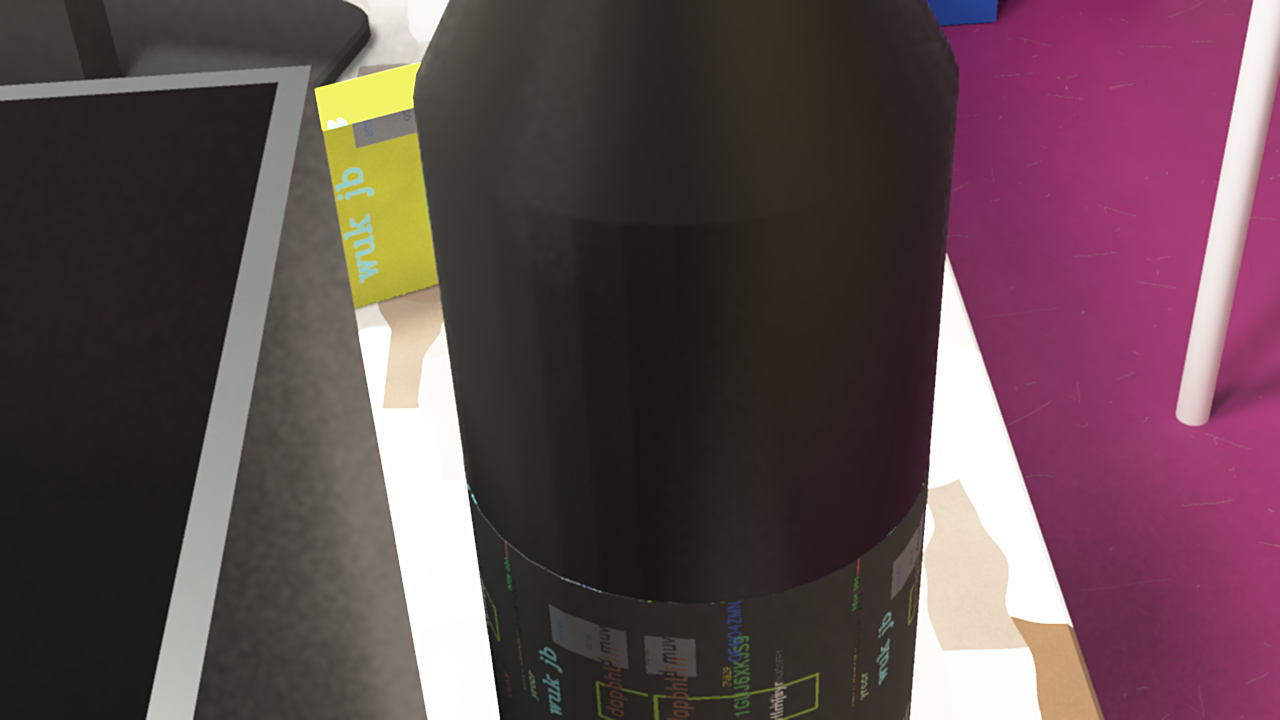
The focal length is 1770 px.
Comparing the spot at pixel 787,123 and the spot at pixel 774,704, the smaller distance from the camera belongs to the spot at pixel 787,123.
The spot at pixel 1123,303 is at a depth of 169 cm.
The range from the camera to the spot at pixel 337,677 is 30 cm.
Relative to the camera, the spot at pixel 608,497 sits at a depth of 29 cm.
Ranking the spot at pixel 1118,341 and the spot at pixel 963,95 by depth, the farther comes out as the spot at pixel 963,95.
